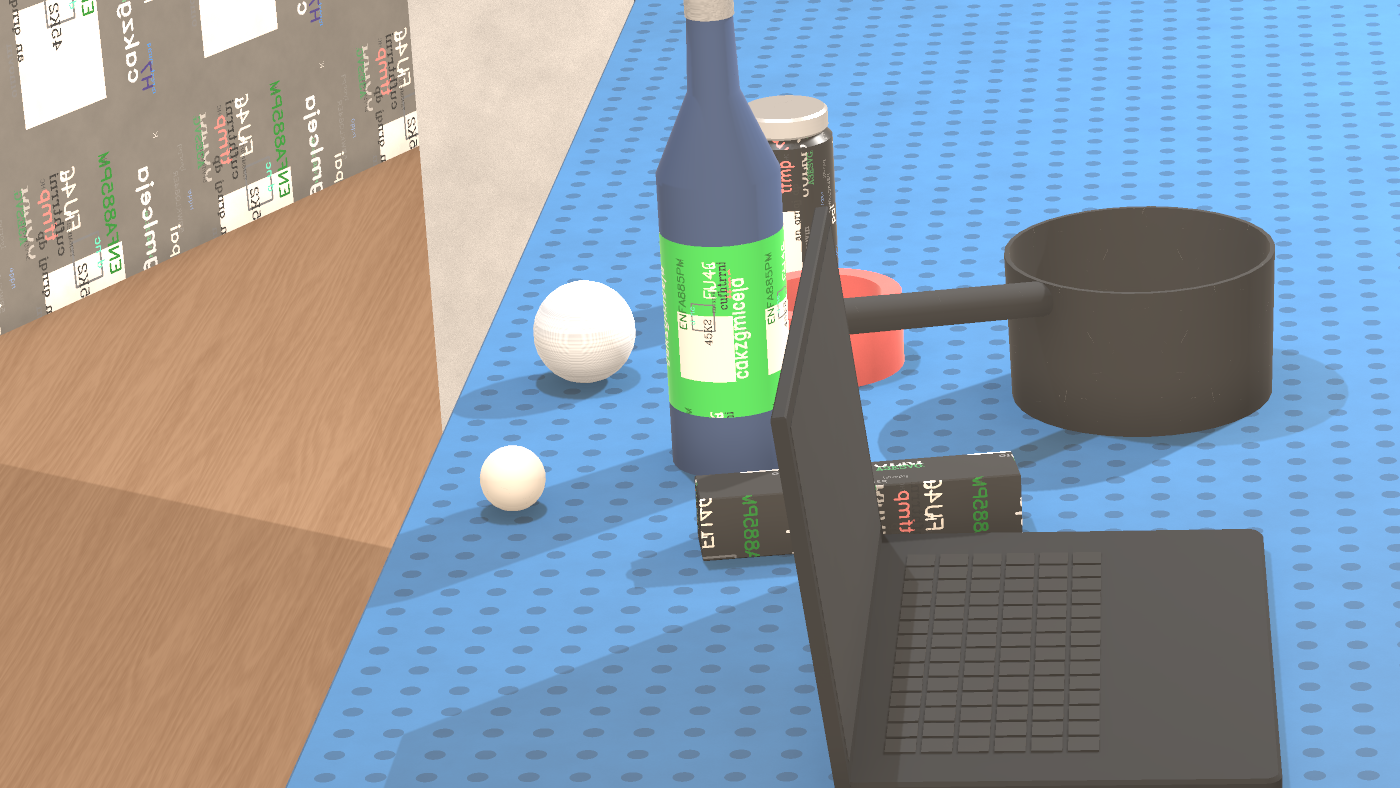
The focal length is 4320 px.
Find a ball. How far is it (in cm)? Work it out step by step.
Pixel: (584, 331)
Endpoints: (548, 295), (620, 367)
Size in the image = sqrt((620 - 548)**2 + (367 - 295)**2) = 102 px
Physical size ~ 6.6 cm
Depth = focal length * physical size / size in the image = 4320 * 6.6 / 102 = 279.5 cm
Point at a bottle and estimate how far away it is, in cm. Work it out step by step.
Pixel: (720, 261)
Endpoints: (659, 239), (783, 233)
Size in the image = sqrt((783 - 659)**2 + (239 - 233)**2) = 124 px
Physical size ~ 7.5 cm
Depth = focal length * physical size / size in the image = 4320 * 7.5 / 124 = 261.3 cm
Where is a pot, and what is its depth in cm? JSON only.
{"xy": [1120, 336], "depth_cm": 265.6}
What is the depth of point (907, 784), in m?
2.214
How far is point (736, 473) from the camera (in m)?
2.552
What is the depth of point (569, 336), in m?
2.784
